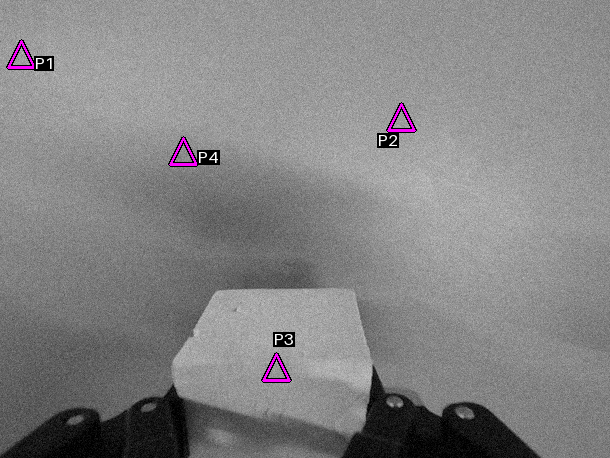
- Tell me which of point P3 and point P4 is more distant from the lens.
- Point P4
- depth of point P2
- 21.0 cm
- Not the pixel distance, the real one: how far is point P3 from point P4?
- 16.1 cm
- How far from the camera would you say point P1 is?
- 23.0 cm
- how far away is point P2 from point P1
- 23.9 cm
